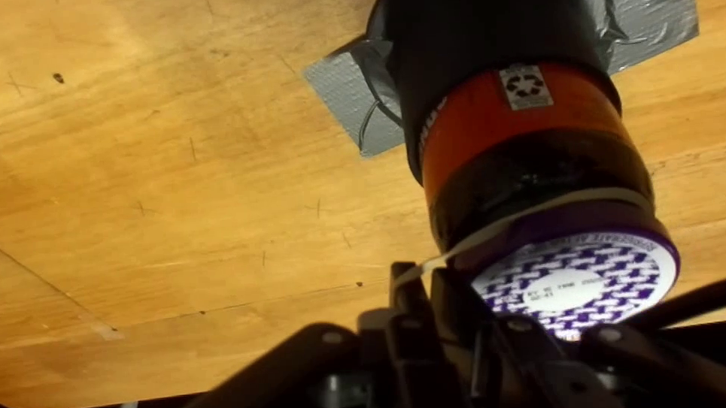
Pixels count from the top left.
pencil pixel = pencil not found
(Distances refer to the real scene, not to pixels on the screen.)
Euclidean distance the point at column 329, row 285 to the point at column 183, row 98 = 7.5 in
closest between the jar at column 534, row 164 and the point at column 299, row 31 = the jar at column 534, row 164
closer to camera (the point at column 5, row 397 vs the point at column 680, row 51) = the point at column 680, row 51
